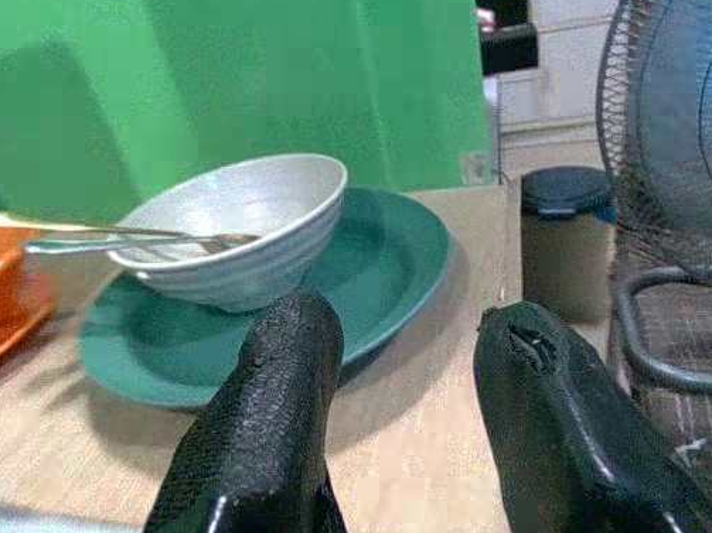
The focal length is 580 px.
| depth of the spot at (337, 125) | 45.4 cm |
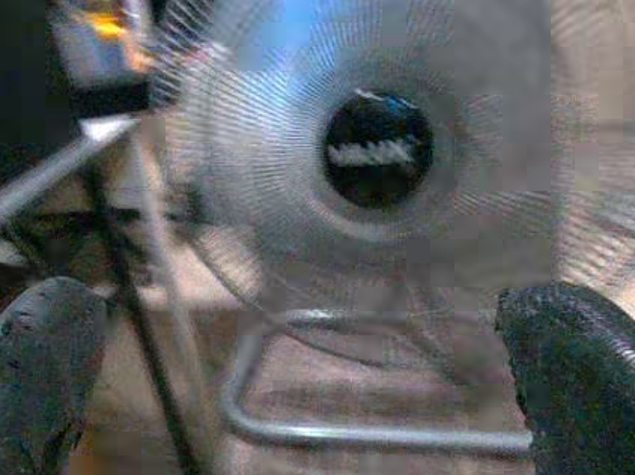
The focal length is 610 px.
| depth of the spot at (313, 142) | 47.9 cm |
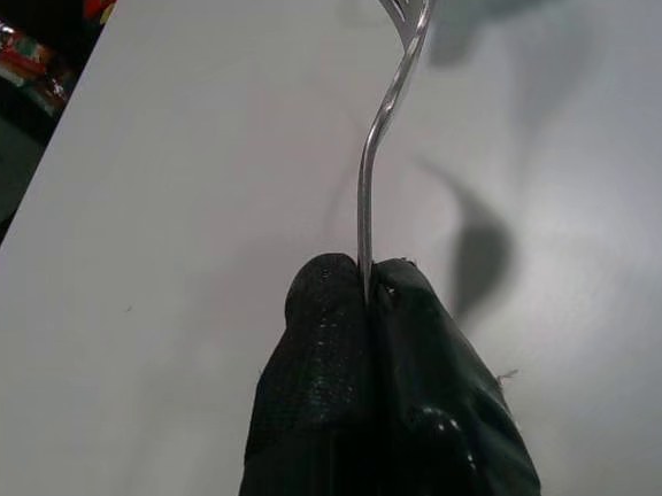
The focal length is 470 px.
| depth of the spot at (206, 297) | 18.1 cm |
